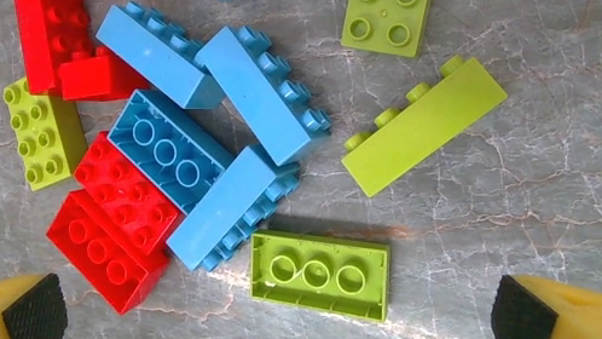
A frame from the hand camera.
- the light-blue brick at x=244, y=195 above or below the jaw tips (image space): above
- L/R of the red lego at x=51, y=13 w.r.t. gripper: left
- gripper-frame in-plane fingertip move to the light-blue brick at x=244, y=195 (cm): left 1.4 and down 4.8
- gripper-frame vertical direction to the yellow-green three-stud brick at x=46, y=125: down
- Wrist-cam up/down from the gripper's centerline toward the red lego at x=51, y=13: up
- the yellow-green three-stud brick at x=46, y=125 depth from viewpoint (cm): 26.6
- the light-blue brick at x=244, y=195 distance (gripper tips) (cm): 11.3
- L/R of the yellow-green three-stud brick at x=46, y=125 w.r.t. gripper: left
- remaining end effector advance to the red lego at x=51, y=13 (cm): 18.1
